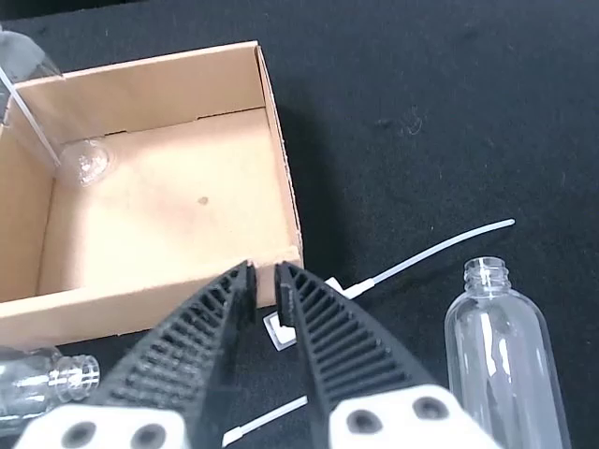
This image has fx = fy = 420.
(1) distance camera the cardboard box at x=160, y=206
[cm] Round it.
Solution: ~26 cm
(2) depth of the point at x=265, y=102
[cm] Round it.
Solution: ~29 cm
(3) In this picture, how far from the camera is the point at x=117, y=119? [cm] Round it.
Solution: ~29 cm
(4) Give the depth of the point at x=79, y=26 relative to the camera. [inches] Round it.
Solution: ~14 in
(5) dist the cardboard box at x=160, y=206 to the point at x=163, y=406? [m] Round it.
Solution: ~0.20 m
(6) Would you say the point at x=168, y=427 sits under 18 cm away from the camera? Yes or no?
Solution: yes
